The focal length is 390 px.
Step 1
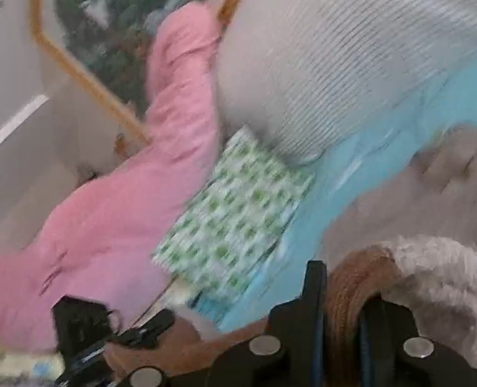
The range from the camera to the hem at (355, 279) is 3.7 inches.
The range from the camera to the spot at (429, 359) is 2.6 inches.
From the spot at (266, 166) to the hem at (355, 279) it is 29.6 inches.
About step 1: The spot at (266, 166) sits 33.1 inches from the camera.
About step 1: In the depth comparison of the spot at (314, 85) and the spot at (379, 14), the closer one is the spot at (379, 14).
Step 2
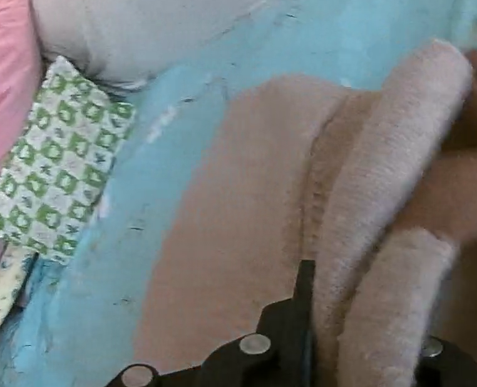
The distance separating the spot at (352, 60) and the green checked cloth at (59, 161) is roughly 22.0 inches.
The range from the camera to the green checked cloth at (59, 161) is 25.6 inches.
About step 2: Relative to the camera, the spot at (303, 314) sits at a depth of 3.6 inches.
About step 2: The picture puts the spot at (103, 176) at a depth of 26.4 inches.
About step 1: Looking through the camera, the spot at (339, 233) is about 21.1 inches away.
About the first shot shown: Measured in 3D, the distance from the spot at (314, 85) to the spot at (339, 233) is 11.9 inches.
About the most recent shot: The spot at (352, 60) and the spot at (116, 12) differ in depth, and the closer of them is the spot at (352, 60).
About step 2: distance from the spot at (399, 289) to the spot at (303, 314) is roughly 1.0 inches
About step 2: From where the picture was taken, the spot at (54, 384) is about 20.9 inches away.
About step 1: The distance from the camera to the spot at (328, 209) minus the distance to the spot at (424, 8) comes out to 6.9 inches.
